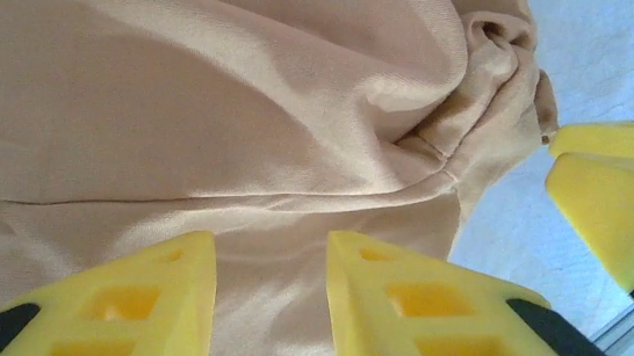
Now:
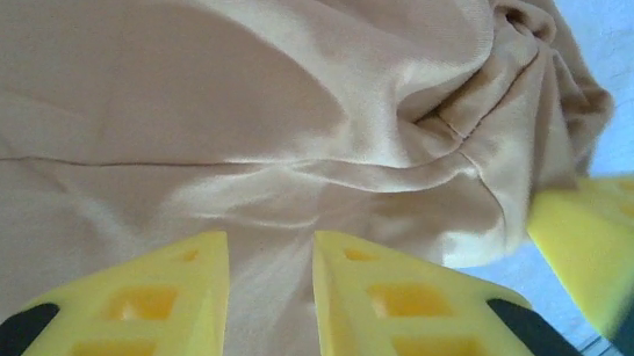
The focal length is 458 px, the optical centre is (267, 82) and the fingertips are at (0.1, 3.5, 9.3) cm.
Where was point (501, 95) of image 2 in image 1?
[481, 112]
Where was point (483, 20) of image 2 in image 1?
[452, 36]
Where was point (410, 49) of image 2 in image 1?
[381, 68]
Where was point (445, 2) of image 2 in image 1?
[415, 21]
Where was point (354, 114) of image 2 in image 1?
[325, 139]
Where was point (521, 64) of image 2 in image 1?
[501, 79]
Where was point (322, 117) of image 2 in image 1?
[289, 145]
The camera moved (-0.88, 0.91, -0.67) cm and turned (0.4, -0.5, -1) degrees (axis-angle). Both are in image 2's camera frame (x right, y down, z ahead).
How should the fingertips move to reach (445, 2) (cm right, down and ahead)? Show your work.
Same point in image 1: (415, 21)
Lens distortion: small
With the camera's turn undone = (415, 21) rotated by (-0.4, 0.5, 1) degrees = (420, 27)
Disparity in x = 420 − 445 = -25 px
Pixels from centre = 420 − 267 = 153 px
Depth = (focal length × move right − pixels from centre × move ahead) ÷ disparity = (458 × (-0.88) − 153 × (-0.67)) ÷ (-25) = (-403.04 − (-102.51)) ÷ (-25) = -300.53 ÷ (-25) = 12.0 cm
Right of the camera = (x − centre x) × depth ÷ focal length = (445 − 267) × 12.0 ÷ 458 = 4.7 cm
Down from the camera = (y − centre y) × depth ÷ focal length = (2 − 82) × 12.0 ÷ 458 = -2.1 cm
Offset = (right, down, depth) − fingertips = (4.7, -2.1, 12.0) − (0.1, 3.5, 9.3) = (4.6, -5.6, 2.7) cm
Would the fingertips close on that exact spot? no
